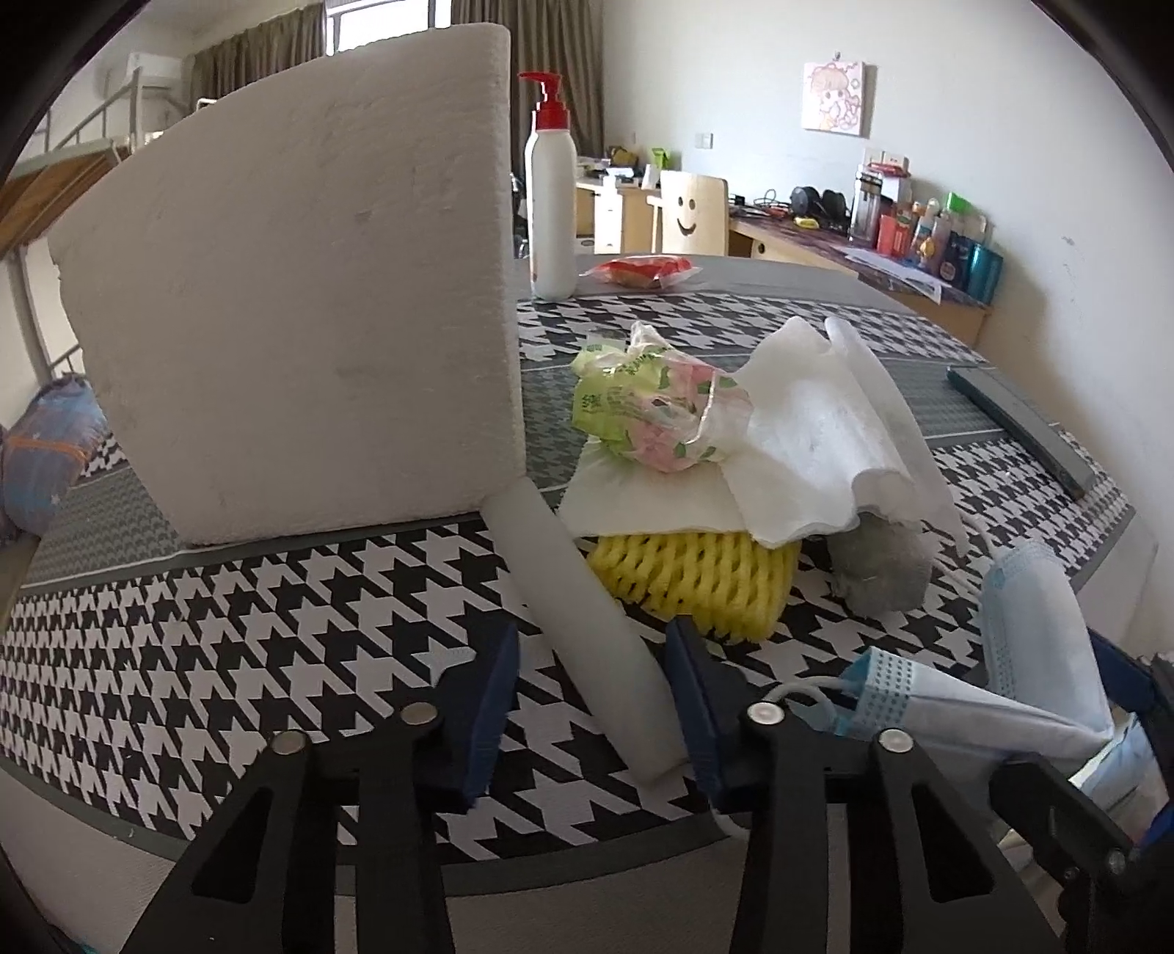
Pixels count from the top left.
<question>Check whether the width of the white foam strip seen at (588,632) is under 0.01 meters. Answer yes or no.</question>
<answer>No.</answer>
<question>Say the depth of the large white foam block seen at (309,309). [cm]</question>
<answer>9 centimeters.</answer>
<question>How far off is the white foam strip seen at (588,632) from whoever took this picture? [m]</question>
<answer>0.11 meters.</answer>
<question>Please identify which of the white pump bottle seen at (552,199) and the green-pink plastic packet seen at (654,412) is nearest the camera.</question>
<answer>The green-pink plastic packet.</answer>
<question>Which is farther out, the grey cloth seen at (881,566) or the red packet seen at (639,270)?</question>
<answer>The red packet.</answer>
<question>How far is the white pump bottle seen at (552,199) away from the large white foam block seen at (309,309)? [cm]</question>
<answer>25 centimeters.</answer>
